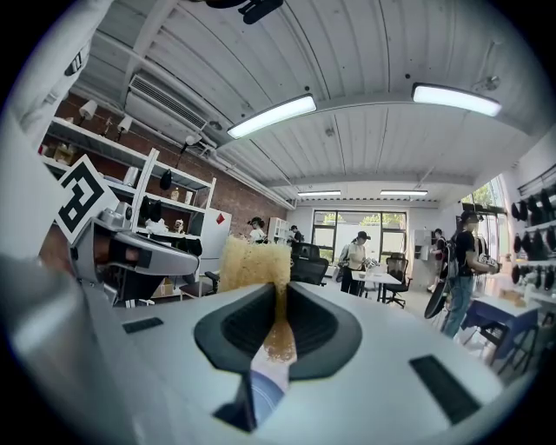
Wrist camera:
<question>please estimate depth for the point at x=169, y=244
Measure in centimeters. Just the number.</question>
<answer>141</answer>
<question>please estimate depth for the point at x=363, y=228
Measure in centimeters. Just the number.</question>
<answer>390</answer>
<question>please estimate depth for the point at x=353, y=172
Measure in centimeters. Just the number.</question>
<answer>269</answer>
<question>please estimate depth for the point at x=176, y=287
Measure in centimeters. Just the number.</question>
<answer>140</answer>
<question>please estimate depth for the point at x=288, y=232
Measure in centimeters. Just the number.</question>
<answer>476</answer>
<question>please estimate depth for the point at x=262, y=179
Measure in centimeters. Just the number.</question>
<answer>380</answer>
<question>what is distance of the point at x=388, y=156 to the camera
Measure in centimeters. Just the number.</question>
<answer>188</answer>
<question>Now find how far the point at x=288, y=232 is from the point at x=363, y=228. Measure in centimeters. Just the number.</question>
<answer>261</answer>
